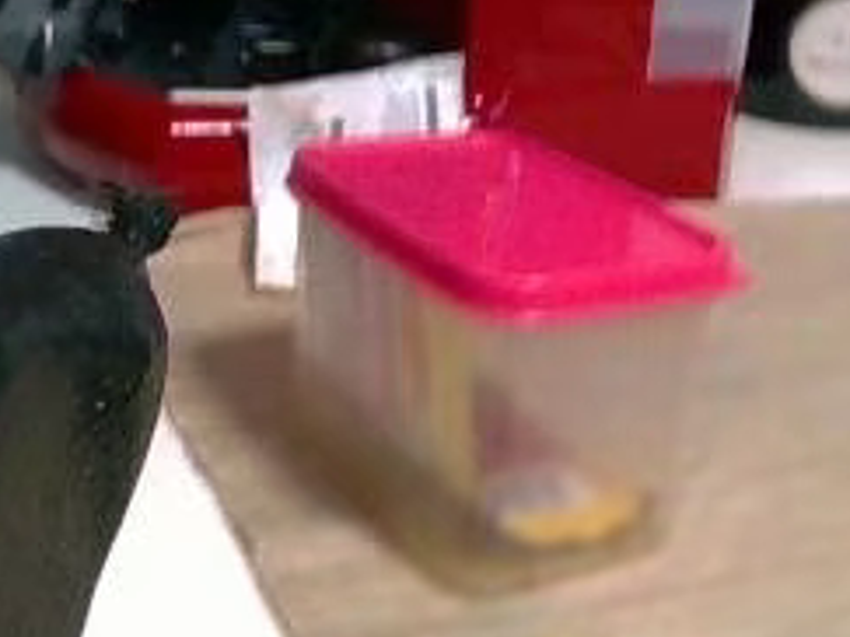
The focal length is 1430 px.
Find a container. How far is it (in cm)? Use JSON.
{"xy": [505, 306], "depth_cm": 25.3}
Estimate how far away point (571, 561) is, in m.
0.282
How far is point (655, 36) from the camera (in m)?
0.500
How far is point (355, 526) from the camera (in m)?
0.285
